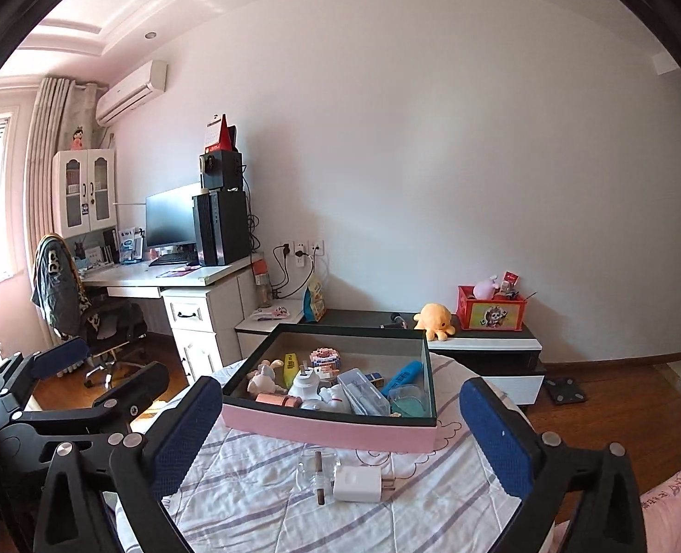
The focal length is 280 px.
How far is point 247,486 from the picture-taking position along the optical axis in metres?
0.24

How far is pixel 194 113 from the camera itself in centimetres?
148.4

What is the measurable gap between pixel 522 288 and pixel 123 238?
282.2 centimetres

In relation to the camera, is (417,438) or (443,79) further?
(443,79)

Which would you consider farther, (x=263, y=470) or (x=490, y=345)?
(x=490, y=345)

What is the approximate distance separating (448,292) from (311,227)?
31.78 inches

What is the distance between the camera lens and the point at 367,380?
0.34 m

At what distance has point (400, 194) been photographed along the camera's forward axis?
1.37m

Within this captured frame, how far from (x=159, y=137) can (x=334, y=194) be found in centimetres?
140.9

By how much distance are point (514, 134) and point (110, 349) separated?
104.62 inches

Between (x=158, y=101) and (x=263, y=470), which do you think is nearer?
(x=263, y=470)

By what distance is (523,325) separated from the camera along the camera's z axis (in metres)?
1.22

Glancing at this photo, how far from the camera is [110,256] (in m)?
1.85

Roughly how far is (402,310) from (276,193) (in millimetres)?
936

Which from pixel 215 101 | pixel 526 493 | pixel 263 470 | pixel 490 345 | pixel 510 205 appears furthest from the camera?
pixel 215 101

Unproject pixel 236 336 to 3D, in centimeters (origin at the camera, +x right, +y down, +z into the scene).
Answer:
(-51.4, 29.3, 132.2)

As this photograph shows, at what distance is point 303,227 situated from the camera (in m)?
1.51

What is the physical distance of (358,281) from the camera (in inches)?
59.87

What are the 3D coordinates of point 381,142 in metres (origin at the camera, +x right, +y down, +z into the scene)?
(0.209, -0.687, 1.327)

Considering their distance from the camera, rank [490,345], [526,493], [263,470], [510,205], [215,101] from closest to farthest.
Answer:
[526,493], [263,470], [490,345], [510,205], [215,101]

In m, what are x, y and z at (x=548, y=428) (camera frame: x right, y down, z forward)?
(1.029, 0.716, 0.965)

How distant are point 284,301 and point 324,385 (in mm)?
1216

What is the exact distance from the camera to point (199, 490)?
0.720 ft
